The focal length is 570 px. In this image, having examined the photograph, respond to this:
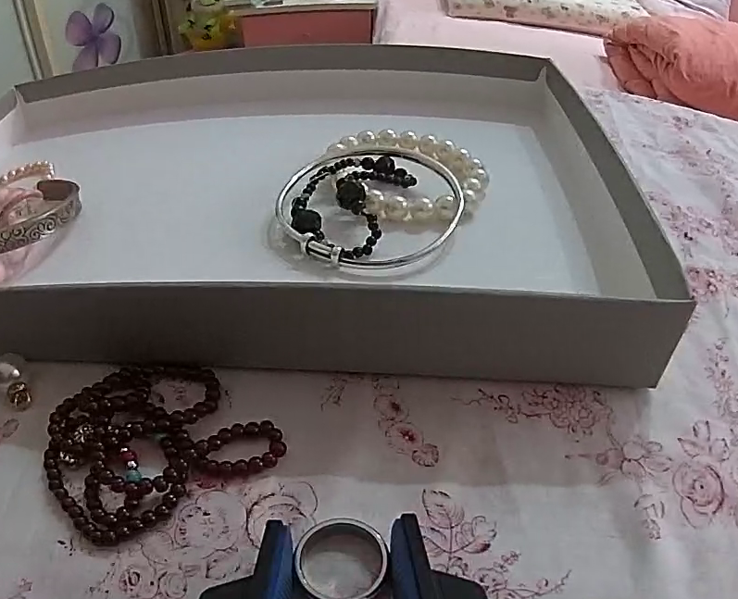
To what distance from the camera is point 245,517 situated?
0.412ft

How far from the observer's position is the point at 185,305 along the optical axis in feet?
0.459

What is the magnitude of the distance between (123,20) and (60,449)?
2.069 m

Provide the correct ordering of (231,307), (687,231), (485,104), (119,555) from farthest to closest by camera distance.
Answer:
(485,104) > (687,231) > (231,307) > (119,555)

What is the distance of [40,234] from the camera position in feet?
0.651

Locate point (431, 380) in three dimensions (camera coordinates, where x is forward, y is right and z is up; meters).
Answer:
(0.157, 0.017, -0.022)

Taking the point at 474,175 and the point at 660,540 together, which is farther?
the point at 474,175

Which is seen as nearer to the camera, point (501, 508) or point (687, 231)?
point (501, 508)

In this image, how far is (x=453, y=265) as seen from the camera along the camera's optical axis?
0.194 metres

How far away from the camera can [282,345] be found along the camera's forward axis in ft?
0.490

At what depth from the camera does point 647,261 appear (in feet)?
0.534

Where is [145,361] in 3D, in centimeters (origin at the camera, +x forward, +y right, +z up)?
(15.7, -6.5, -1.7)

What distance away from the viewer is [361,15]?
5.581ft

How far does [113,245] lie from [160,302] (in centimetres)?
8.6

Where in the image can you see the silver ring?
(342, 576)

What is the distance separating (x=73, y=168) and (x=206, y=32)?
6.218ft

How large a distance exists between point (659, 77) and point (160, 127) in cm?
107.6

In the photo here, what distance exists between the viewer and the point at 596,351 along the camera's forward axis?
14.3 cm
